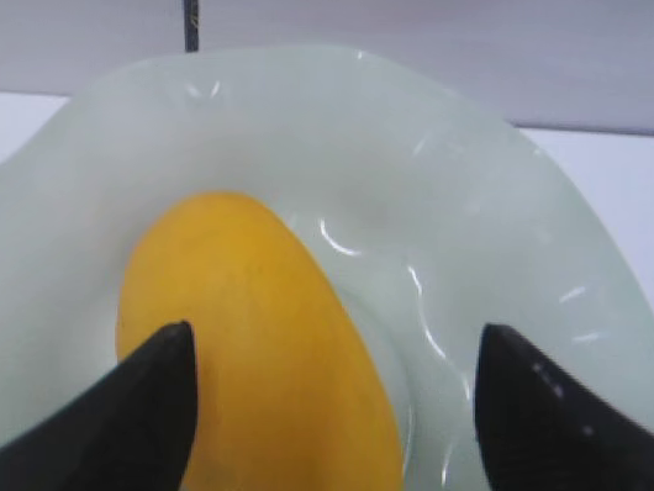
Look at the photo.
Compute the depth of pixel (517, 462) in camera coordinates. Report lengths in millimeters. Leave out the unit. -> 101
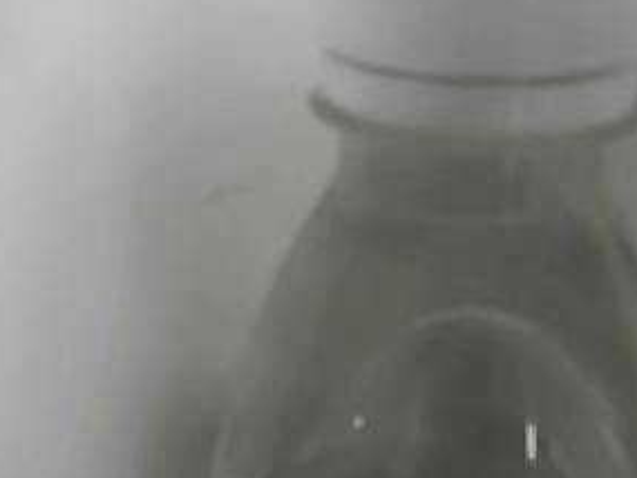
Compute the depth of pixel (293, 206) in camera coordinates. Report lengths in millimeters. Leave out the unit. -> 143
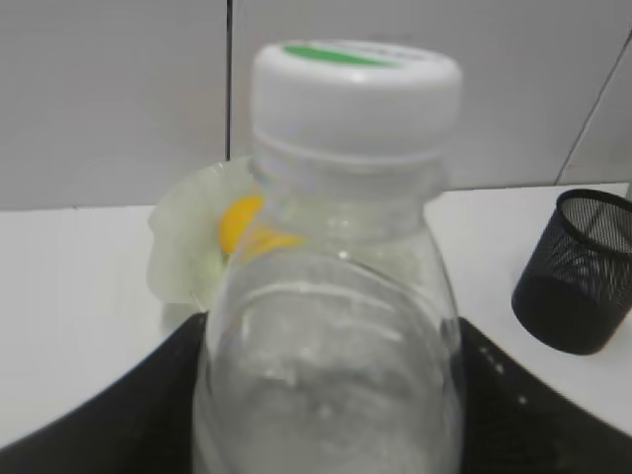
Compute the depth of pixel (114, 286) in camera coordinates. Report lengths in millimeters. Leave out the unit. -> 382
